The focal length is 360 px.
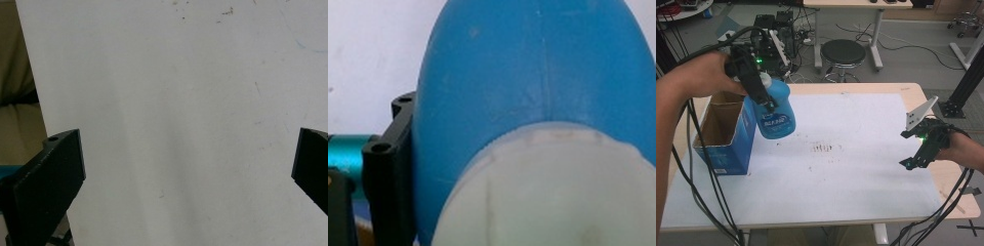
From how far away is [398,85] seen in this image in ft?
1.36

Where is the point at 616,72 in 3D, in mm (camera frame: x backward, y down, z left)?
(-85, -12, -30)

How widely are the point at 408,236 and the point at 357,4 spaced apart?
1.264 feet

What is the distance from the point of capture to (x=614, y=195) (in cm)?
6.0

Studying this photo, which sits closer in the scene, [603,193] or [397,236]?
[603,193]

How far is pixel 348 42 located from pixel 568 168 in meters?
0.41

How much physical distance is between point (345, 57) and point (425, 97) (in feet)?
1.22

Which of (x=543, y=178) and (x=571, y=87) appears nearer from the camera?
(x=543, y=178)

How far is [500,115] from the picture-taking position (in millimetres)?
80

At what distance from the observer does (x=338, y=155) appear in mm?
89

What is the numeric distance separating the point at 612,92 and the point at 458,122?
36 millimetres

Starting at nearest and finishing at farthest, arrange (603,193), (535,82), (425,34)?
1. (603,193)
2. (535,82)
3. (425,34)

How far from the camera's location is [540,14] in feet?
0.29

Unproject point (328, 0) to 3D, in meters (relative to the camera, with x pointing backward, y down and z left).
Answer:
(-0.417, -0.143, 0.190)

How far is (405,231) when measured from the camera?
91mm

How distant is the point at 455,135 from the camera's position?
0.08m

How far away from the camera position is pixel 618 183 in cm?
6.1

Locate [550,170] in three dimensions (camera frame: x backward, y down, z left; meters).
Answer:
(-0.062, 0.008, -0.010)

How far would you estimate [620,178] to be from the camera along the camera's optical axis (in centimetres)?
6.2

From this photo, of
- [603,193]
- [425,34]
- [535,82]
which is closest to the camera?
[603,193]

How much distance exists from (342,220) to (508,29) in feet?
0.18
